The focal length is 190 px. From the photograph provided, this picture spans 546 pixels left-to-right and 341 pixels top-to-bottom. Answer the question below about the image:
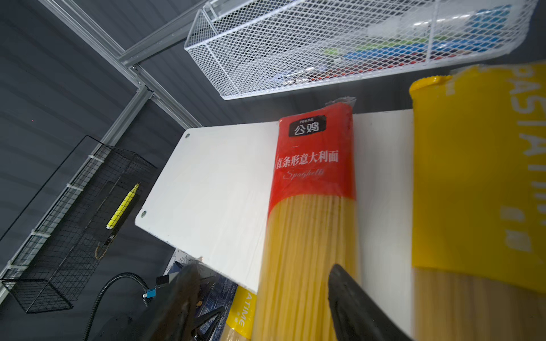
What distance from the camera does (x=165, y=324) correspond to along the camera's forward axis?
66 millimetres

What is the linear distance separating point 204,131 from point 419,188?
33.5 cm

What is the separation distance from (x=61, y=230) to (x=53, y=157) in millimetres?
187

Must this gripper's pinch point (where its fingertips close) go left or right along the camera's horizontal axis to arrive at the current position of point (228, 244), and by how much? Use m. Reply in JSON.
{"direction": "left", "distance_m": 0.042}

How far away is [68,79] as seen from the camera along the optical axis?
0.53m

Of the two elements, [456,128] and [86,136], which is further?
[86,136]

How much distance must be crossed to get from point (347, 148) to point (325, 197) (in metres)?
0.05

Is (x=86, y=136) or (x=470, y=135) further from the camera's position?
(x=86, y=136)

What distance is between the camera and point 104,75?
587 millimetres

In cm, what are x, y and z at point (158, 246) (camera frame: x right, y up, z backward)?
(-41.2, -28.9, -74.6)

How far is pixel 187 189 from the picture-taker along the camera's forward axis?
310 millimetres

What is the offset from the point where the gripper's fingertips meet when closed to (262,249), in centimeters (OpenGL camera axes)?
(-0.3, -2.8, -10.3)

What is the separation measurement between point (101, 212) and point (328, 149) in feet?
2.03

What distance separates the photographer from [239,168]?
0.27 m

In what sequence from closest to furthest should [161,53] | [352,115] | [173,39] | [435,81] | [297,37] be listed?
[435,81], [352,115], [297,37], [173,39], [161,53]

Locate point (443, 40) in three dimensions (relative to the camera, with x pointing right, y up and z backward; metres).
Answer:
(0.177, 0.116, -0.188)

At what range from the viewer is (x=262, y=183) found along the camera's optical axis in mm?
239

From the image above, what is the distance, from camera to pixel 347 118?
19.4cm

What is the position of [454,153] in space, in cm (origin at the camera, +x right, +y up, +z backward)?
(12.3, 0.8, -12.3)

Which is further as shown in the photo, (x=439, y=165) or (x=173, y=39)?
(x=173, y=39)

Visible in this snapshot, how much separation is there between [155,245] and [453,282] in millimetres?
850

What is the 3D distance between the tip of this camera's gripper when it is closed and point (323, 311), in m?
0.06

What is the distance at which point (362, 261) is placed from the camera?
0.15 meters

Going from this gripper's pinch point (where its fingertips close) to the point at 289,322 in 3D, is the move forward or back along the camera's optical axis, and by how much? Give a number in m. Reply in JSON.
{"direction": "forward", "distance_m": 0.037}

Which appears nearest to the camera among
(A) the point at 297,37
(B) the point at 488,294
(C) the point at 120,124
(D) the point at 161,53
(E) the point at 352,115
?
(B) the point at 488,294

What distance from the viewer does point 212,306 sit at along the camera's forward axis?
0.54m

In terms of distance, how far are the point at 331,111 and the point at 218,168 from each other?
0.18 meters
